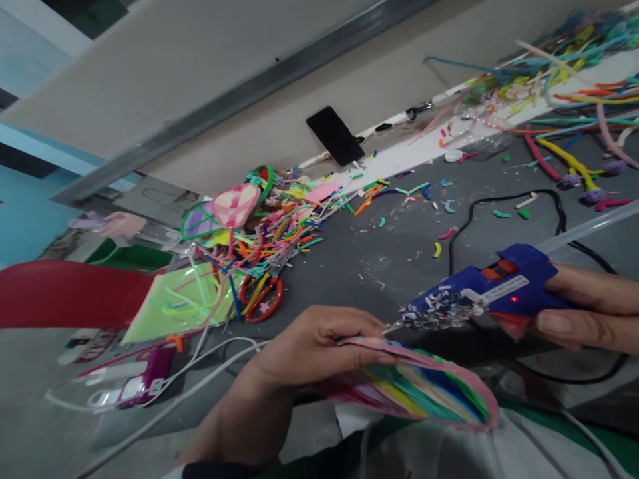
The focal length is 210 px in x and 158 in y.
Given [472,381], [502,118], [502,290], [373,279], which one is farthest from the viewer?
[502,118]

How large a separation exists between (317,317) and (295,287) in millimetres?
247

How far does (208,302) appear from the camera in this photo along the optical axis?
1.697 ft

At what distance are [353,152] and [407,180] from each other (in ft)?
0.646

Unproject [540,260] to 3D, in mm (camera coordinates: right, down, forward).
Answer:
(122, 16, 95)

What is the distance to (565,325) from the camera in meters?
0.089

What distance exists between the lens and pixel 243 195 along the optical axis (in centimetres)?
59.9

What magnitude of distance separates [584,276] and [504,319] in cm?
5.9

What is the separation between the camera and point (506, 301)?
0.356 ft

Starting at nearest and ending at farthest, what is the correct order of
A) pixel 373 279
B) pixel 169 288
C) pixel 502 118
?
pixel 373 279 → pixel 502 118 → pixel 169 288

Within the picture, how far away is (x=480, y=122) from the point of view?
396mm

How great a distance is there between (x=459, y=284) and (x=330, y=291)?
0.898 feet

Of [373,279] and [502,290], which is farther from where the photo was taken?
[373,279]

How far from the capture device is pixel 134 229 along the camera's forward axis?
60.8 cm

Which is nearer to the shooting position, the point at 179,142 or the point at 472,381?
the point at 472,381

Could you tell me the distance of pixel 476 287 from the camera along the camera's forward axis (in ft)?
0.362

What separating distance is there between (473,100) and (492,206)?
1.346 ft

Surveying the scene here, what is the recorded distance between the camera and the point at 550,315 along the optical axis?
3.61 inches

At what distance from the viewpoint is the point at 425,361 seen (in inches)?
5.74

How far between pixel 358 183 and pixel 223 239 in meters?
0.401

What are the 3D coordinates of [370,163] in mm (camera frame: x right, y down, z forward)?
(133, -261, 528)

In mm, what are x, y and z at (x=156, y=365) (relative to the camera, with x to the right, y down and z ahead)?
(-286, 304, 456)
